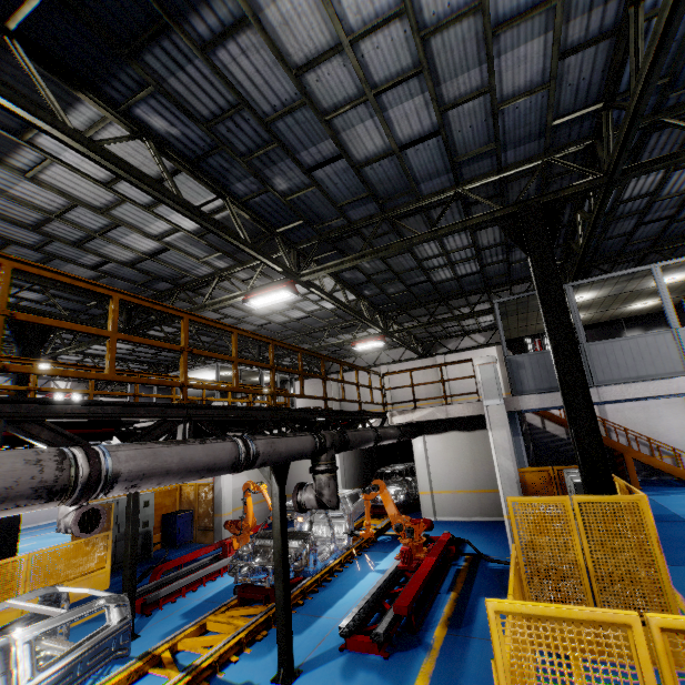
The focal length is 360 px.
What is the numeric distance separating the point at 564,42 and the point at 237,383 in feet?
24.5

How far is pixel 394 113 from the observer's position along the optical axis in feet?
21.5

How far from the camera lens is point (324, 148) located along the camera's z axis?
718 cm

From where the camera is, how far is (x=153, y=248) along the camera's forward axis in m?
10.1

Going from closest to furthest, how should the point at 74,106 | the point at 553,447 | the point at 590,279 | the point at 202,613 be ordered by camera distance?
the point at 74,106
the point at 202,613
the point at 590,279
the point at 553,447

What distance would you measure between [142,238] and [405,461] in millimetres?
19387

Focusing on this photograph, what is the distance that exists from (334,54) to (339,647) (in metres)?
9.61

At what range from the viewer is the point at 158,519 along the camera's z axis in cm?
1399

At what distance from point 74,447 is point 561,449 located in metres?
22.1

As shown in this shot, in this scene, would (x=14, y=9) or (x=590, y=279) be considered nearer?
(x=14, y=9)

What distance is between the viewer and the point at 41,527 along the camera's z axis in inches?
828

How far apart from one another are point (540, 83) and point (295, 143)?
14.7 feet

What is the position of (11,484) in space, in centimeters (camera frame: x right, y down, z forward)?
(-243, 105, 264)

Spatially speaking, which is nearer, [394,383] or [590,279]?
[590,279]

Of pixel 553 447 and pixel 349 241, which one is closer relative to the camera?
pixel 349 241

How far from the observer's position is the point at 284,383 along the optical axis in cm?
2810

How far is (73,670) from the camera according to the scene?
4056 mm

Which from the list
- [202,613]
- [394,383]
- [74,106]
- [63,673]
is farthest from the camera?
[394,383]

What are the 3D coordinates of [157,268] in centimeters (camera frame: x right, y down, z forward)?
(-578, -232, 1122)

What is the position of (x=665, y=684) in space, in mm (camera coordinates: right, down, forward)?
(2036, 2153, 2181)

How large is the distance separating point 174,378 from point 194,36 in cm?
721

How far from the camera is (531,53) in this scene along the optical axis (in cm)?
568

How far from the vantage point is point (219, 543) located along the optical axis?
11.4m
